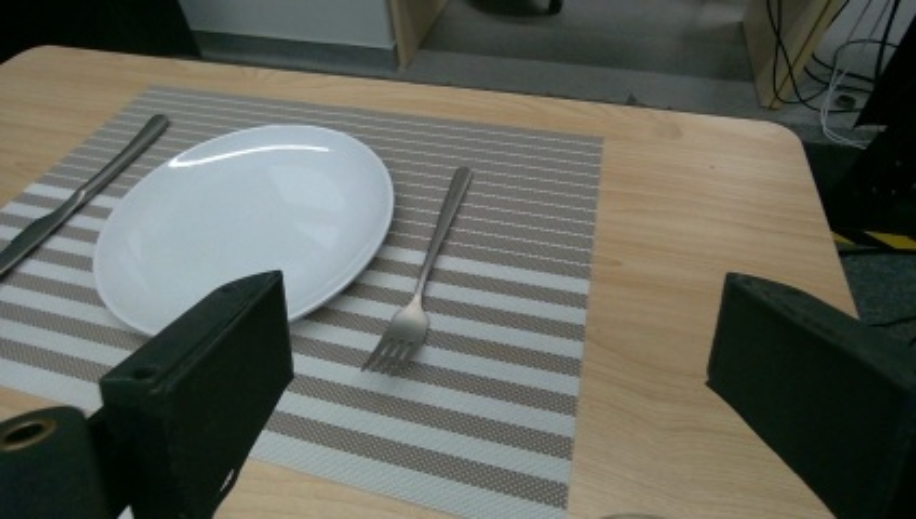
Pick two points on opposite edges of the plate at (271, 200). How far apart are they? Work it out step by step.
Actual size ≈ 19.8 cm
Edge pixels: (99, 242), (391, 210)
Apparent size = √((391 − 99)² + (242 − 210)²) = 294 px
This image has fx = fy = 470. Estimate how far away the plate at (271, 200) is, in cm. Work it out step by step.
Distance from the camera = focal length × actual size / apparent size = 470 × 19.8 / 294 = 31.7 cm
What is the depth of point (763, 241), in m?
0.312
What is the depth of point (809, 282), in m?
0.290
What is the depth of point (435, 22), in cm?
176.9
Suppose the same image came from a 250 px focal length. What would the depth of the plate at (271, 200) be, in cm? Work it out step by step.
Distance from the camera = focal length × actual size / apparent size = 250 × 19.8 / 294 = 16.8 cm
